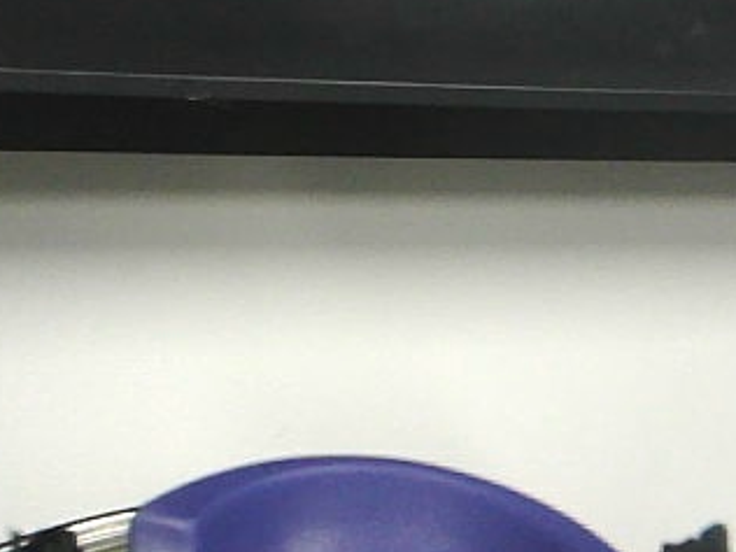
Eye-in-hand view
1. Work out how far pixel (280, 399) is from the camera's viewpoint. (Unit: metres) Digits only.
0.420
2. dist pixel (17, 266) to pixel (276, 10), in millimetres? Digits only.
122
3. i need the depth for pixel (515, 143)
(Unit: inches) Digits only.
14.1
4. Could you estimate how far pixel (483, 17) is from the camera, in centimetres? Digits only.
36.8
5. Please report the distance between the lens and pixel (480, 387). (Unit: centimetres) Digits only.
44.2
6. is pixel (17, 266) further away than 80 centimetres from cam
no
